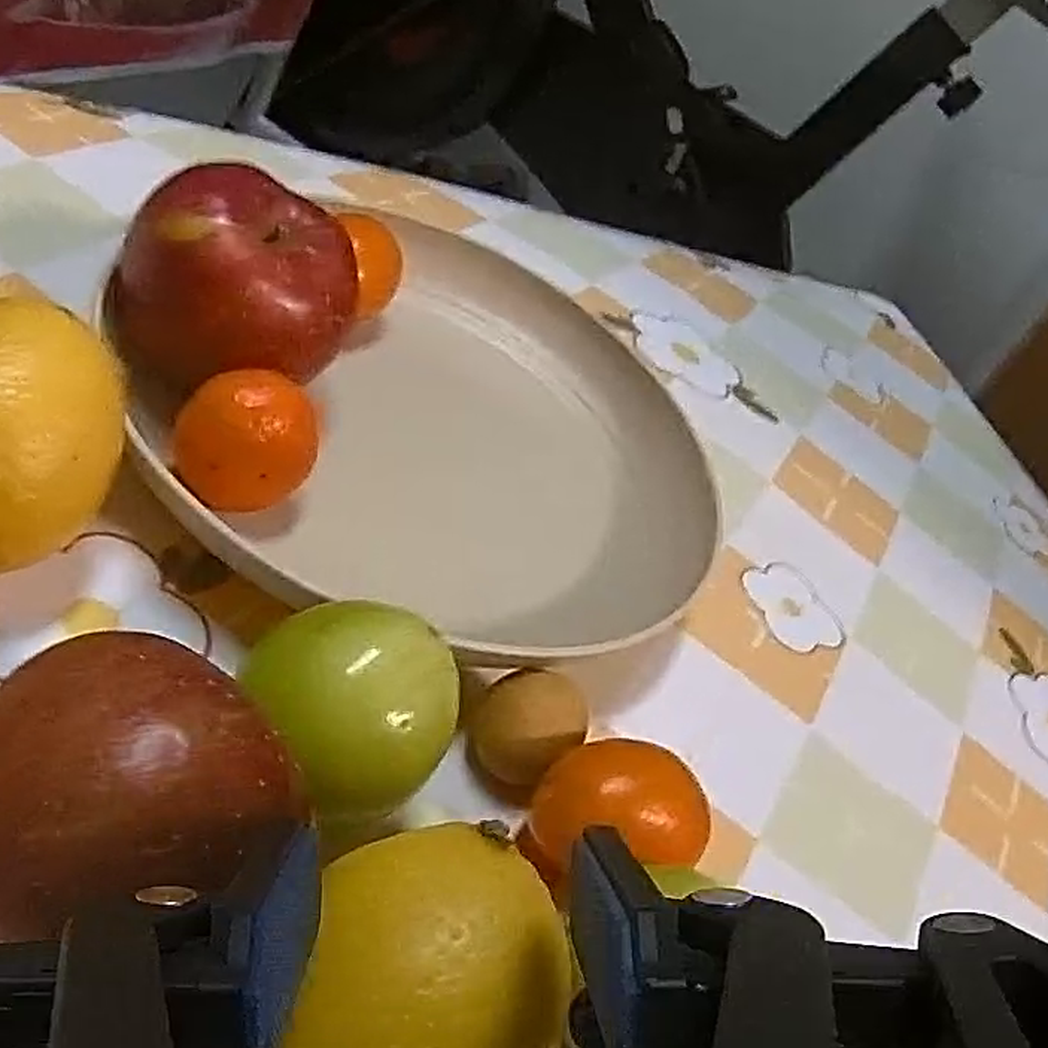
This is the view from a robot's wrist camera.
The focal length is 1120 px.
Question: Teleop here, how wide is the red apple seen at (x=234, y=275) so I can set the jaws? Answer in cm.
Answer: about 6.5 centimetres

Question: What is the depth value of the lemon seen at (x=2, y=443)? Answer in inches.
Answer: about 8.4 inches

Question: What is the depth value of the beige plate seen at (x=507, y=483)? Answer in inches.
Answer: about 13.5 inches

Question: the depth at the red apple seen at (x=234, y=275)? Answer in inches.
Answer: about 10.6 inches

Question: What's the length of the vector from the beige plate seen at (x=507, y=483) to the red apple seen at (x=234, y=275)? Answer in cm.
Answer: about 11.3 centimetres

